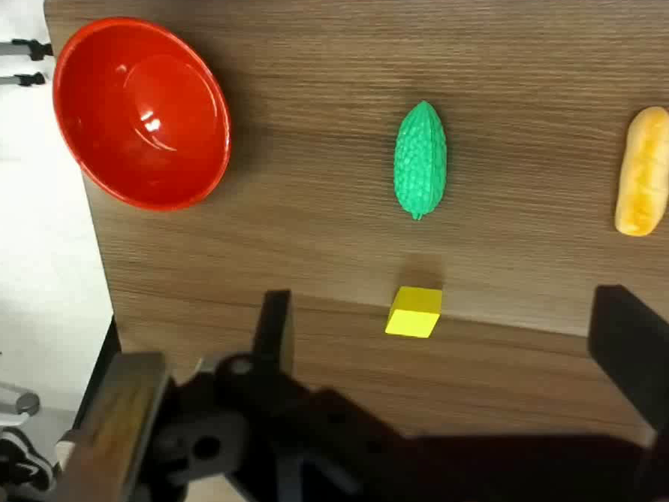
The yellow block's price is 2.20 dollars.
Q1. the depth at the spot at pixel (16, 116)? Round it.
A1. Approx. 133 cm.

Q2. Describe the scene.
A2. A wooden surface holds a red bowl, a green bumpy toy vegetable, a yellow block and a bread-like item at the right edge. Dark gripper parts fill the bottom of the view, and a white surface shows along the left.

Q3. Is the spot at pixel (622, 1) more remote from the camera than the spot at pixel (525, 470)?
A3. Yes.

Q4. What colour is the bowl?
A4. Red

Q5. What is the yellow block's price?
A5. 2.20 dollars

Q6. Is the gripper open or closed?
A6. Open

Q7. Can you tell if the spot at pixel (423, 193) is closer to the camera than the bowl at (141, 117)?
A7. Yes.

